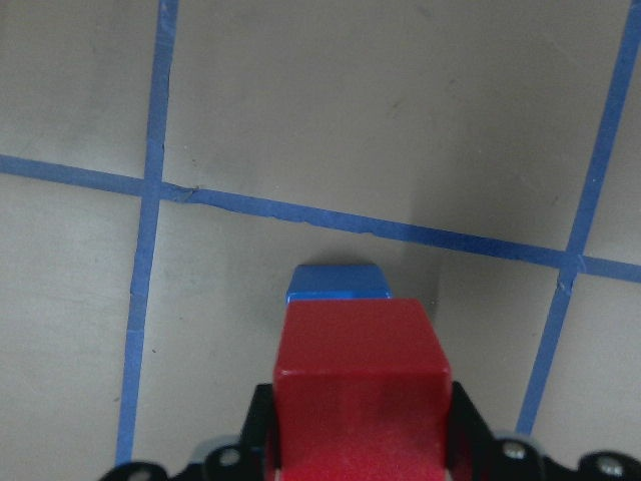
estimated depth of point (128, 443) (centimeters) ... 28.7
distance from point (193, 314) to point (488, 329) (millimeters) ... 170
